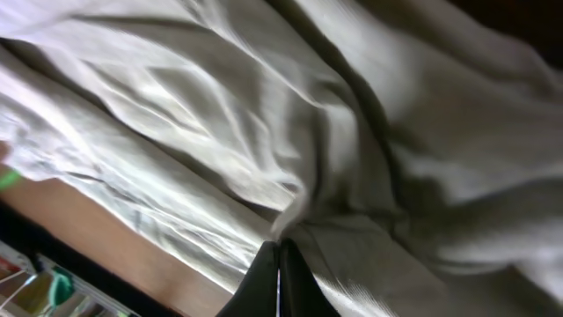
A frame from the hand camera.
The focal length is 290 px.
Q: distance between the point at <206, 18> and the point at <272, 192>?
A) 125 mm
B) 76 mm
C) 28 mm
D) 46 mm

B

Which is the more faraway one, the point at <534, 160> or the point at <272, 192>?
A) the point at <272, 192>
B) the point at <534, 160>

A

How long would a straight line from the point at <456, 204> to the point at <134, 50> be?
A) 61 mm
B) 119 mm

B

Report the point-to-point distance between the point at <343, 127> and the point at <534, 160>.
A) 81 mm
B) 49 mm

B

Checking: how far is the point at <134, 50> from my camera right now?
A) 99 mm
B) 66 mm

A

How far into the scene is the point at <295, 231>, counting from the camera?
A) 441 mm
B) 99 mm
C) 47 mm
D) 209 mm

B

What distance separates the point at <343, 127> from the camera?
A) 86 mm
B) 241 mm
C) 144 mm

A

